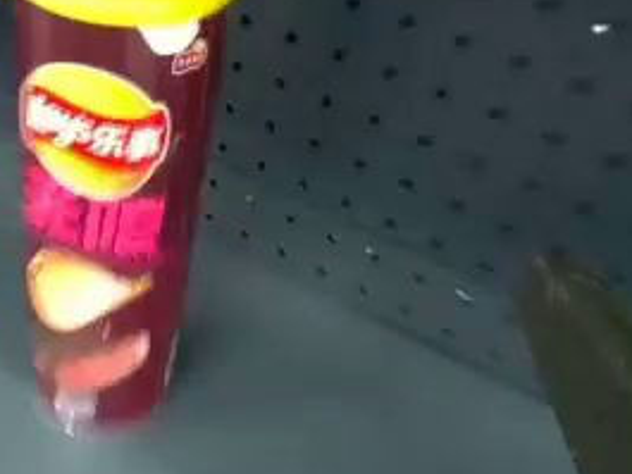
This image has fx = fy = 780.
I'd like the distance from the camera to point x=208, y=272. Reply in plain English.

It's 454mm away.

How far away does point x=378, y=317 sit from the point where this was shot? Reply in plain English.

About 449mm.

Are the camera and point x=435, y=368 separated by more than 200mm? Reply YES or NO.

YES.

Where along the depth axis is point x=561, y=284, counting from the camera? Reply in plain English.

Around 125mm.

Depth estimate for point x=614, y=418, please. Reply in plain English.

About 110mm.

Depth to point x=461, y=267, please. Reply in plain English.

It's 420mm away.

